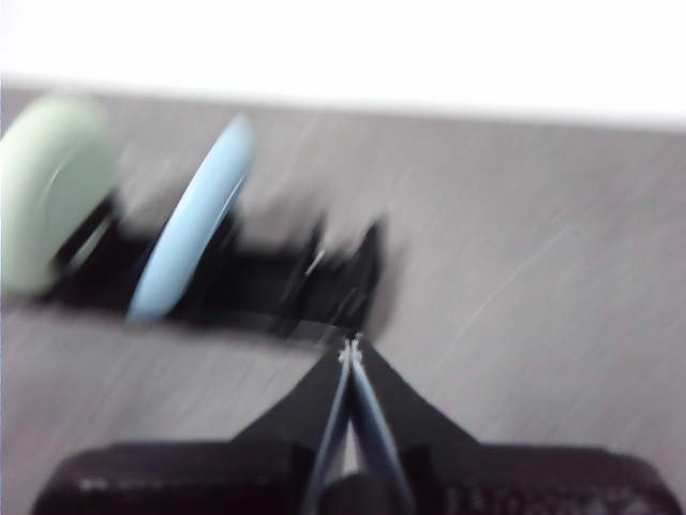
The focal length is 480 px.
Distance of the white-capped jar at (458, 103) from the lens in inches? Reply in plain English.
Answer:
I don't see a white-capped jar.
Is it more than 30 in from the camera to the point at (566, 348)? True or false?
Answer:
False.
What's the depth to the blue plate at (193, 231) in inches? Reply in plain English.
Answer:
About 14.9 in.
